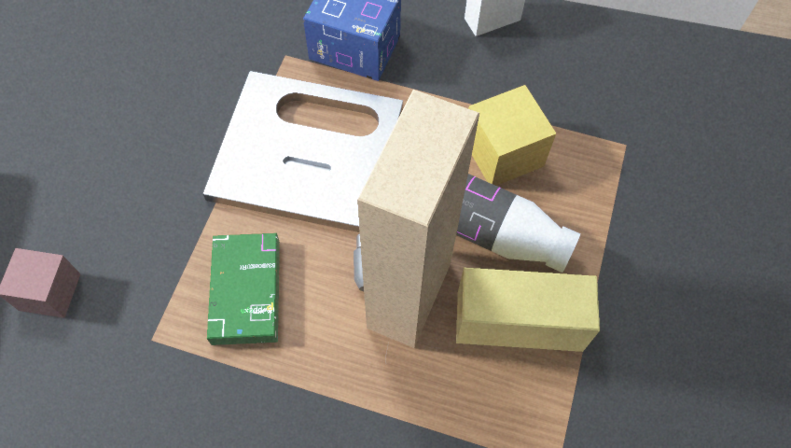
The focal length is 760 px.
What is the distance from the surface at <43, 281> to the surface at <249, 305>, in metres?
0.14 m

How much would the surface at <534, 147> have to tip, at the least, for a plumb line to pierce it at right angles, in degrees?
90°

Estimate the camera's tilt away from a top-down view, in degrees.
26°

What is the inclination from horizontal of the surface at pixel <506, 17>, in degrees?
90°

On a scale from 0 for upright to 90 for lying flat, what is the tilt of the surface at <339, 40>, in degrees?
0°

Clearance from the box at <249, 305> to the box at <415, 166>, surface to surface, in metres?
0.06 m

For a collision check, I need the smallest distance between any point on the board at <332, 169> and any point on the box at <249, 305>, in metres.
0.02 m

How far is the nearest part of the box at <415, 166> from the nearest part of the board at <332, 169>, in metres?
0.03 m

